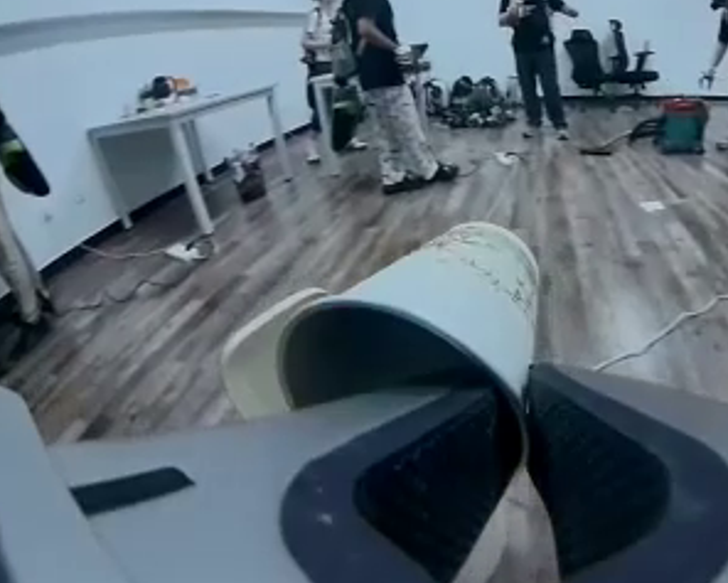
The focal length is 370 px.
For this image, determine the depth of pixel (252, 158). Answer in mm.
2667 mm
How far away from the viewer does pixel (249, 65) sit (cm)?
352.3 cm
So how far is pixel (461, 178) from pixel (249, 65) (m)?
2.658 m
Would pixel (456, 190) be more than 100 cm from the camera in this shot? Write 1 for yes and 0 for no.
1
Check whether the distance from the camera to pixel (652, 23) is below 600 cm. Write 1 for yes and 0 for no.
1
